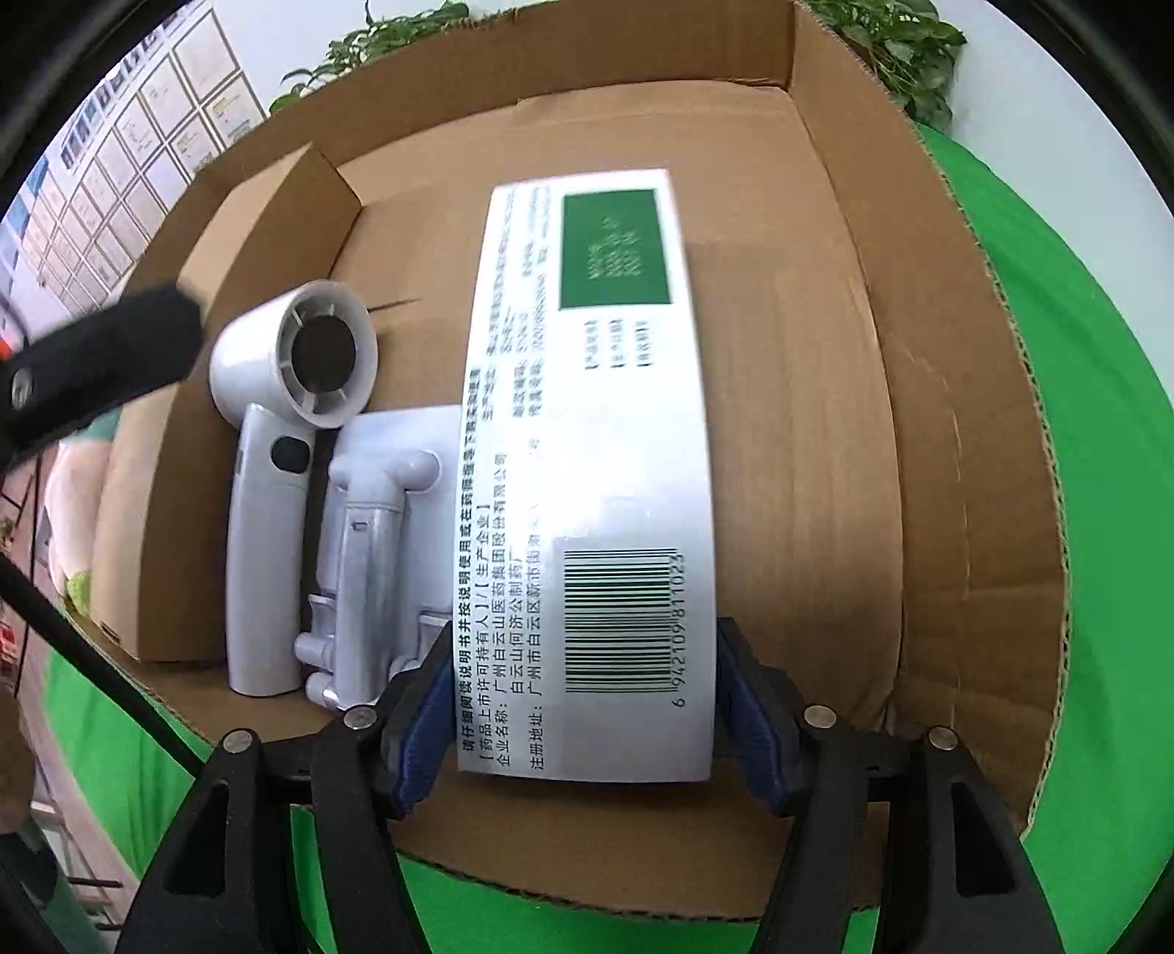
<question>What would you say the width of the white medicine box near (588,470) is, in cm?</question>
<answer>It's about 5.9 cm across.</answer>
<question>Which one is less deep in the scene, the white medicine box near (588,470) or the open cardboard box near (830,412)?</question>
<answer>The closer one is the white medicine box.</answer>
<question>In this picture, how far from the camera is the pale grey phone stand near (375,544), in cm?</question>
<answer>About 13.0 cm.</answer>
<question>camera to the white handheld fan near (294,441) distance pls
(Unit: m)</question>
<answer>Roughly 0.144 m from the viewpoint.</answer>
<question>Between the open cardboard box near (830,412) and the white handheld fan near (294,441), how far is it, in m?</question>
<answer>Best guess: 0.188 m.</answer>
